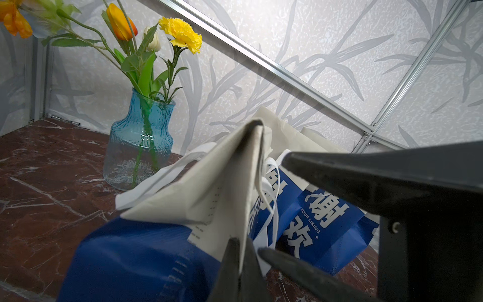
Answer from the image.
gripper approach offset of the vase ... 246 mm.
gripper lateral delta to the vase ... Left 202 mm.
